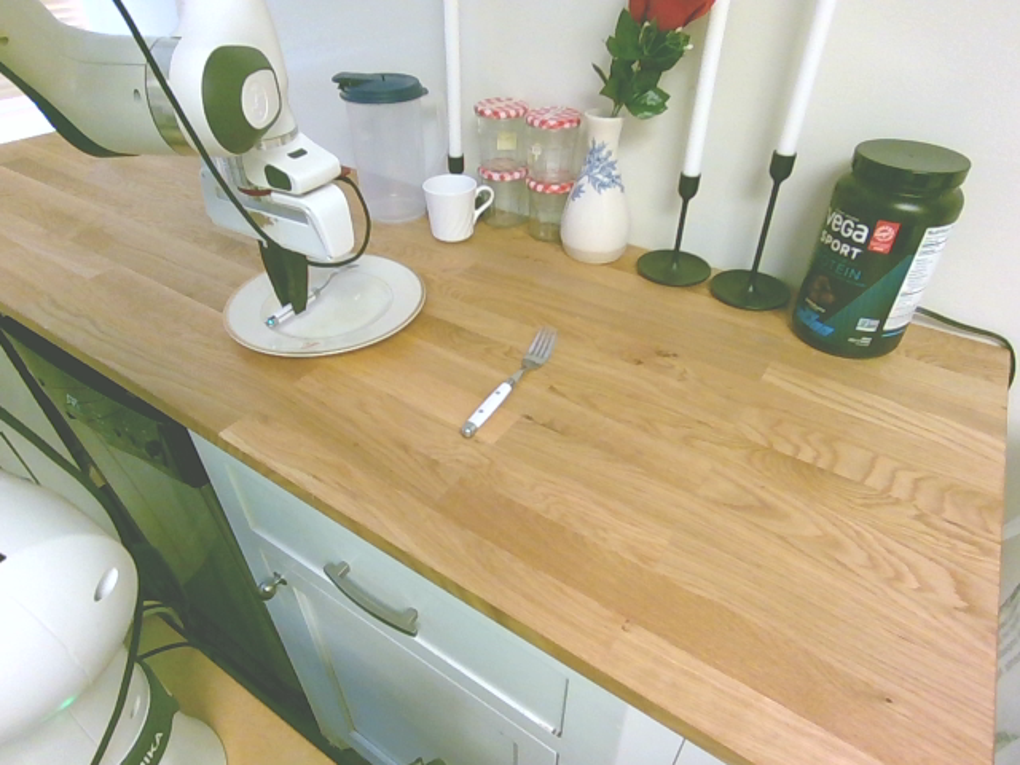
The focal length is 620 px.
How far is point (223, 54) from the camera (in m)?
0.506
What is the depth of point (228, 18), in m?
0.534
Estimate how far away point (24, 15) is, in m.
0.439
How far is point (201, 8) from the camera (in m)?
0.526
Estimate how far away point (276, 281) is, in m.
0.753
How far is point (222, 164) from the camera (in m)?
0.632
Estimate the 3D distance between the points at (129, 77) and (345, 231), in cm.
22.9
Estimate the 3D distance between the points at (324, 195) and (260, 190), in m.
0.072
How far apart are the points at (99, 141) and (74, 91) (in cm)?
4.2
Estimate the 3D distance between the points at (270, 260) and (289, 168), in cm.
15.2
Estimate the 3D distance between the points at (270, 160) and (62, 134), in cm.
16.8
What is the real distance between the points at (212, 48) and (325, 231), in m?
0.189
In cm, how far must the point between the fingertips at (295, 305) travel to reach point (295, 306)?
1.9
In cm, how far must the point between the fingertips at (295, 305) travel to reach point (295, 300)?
2.5
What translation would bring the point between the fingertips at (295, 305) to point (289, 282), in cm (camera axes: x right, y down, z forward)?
0.6, -2.2, -3.9
